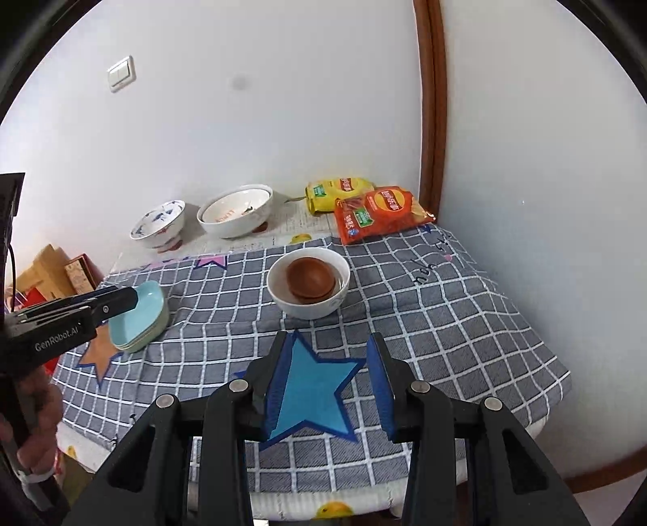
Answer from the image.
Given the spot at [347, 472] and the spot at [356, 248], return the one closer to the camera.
The spot at [347, 472].

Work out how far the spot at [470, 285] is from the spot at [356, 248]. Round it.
0.23 m.

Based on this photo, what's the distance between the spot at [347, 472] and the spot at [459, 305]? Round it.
0.29 m.

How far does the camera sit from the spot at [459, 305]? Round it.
0.35 m.

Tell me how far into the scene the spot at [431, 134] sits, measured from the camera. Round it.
0.56 m.

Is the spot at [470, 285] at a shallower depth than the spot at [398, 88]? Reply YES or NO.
YES.

